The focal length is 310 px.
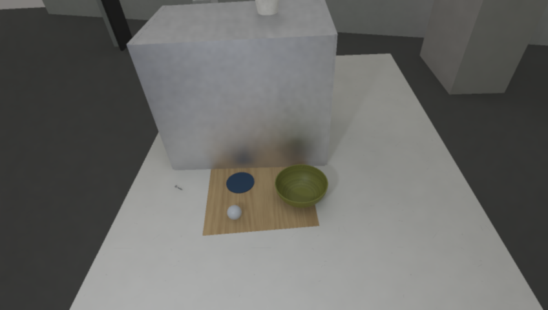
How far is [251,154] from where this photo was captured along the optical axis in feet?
3.265

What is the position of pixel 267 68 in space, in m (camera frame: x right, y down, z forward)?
(-0.017, -0.222, 0.800)

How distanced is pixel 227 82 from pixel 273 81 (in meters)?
0.121

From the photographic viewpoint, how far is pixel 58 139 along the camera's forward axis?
7.440 ft

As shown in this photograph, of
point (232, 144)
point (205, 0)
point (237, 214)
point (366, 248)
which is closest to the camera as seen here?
point (366, 248)

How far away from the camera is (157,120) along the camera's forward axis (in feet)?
2.994

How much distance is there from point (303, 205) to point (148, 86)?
522 mm

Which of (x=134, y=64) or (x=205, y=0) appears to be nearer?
(x=134, y=64)

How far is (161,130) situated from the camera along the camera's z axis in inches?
36.84

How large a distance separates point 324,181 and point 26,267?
1.523 metres

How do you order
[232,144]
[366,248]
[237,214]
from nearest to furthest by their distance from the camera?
[366,248] < [237,214] < [232,144]

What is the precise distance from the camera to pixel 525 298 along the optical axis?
0.679 m

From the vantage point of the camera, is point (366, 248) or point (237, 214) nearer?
point (366, 248)

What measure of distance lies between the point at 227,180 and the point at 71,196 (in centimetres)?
135.2

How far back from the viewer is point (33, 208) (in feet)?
5.846

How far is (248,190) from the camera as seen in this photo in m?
0.957

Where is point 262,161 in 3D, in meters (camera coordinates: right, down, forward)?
(-0.036, 0.020, 1.013)

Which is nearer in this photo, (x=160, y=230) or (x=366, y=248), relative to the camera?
(x=366, y=248)

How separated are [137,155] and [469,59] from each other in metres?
2.409

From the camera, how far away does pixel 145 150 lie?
83.62 inches

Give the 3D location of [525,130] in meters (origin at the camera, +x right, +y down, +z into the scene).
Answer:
(1.652, -0.164, 2.066)

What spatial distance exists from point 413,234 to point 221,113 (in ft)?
2.001

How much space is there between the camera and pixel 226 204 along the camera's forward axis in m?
0.922
